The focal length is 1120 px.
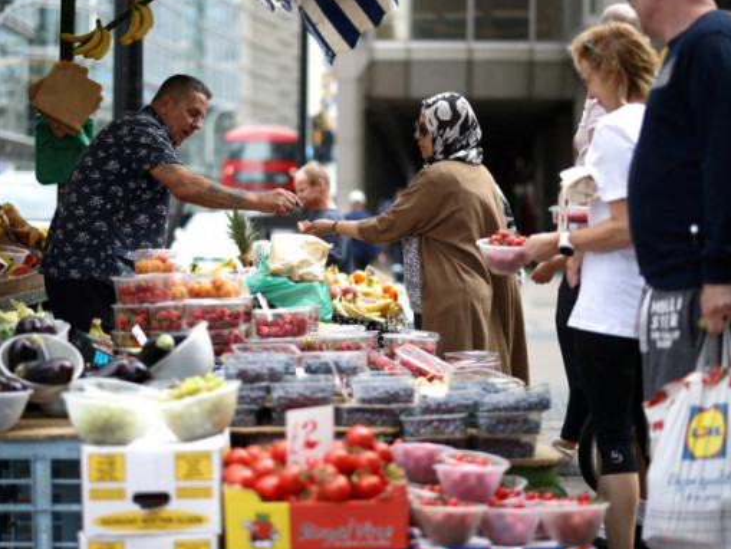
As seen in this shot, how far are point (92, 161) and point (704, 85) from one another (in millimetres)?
3315

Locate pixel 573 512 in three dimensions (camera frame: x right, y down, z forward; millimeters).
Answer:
(627, 718, 3419)

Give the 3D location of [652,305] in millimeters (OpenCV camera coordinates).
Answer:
(951, 103, 3774)

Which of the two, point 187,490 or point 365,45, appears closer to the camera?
point 187,490

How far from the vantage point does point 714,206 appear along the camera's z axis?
3.43 metres

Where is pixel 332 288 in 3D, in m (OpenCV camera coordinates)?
(-0.20, 0.08, 6.82)

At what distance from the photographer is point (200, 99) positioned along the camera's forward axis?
5.94 metres

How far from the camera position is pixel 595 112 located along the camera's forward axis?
17.7 feet

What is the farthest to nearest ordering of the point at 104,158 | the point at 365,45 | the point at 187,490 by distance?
the point at 365,45, the point at 104,158, the point at 187,490

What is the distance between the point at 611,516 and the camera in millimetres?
4241

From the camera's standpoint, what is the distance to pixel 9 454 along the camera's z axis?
364cm

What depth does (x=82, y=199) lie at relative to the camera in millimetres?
5709

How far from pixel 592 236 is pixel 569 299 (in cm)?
177

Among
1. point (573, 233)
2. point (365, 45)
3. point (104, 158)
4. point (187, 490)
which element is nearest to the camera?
point (187, 490)

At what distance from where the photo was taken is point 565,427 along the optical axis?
719 centimetres

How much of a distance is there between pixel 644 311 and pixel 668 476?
23.1 inches

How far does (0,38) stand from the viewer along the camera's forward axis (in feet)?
205

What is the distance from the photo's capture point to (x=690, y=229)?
3.59 metres

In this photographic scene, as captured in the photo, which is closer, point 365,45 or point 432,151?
point 432,151

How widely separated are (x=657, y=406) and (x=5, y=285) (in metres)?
3.92

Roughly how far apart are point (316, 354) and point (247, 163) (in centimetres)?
3796

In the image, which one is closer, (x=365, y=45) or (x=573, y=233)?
(x=573, y=233)

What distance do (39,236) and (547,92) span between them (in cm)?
2296
